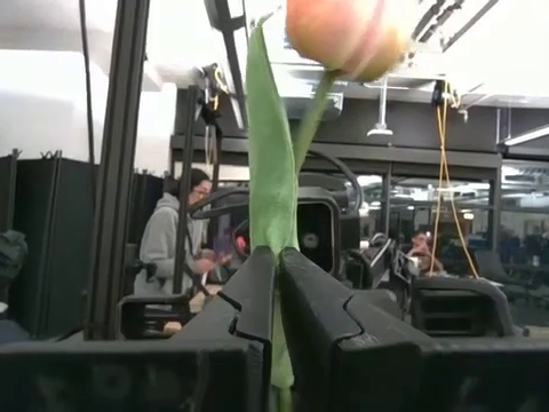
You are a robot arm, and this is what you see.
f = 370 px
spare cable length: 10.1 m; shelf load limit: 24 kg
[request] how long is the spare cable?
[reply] 10.1 m
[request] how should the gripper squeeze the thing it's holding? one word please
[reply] gently
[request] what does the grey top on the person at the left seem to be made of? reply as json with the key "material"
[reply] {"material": "fabric"}
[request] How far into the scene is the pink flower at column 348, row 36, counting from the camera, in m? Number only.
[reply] 0.10
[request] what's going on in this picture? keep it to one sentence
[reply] a black gripper holds a pinkish-orange tulip by its green stem and leaf in a workshop-like room, with a person in a grey hoodie standing in the background.
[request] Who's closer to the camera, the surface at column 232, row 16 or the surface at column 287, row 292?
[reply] surface at column 287, row 292
